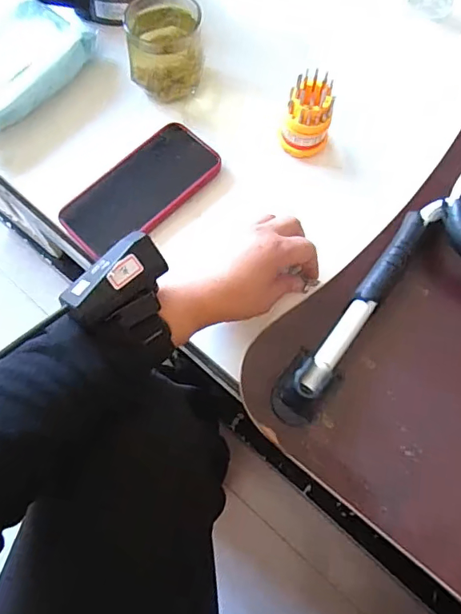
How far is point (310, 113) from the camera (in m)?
0.435
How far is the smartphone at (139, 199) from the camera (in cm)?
45.4
